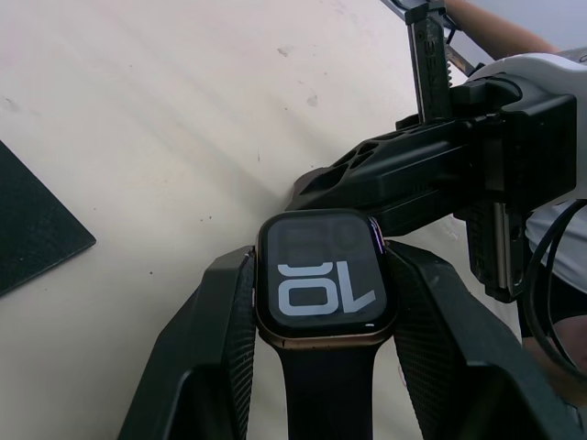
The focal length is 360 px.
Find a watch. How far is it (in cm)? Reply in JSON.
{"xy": [325, 297], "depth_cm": 8.4}
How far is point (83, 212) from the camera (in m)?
0.14
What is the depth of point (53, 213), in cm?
13.3
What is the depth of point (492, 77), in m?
0.14
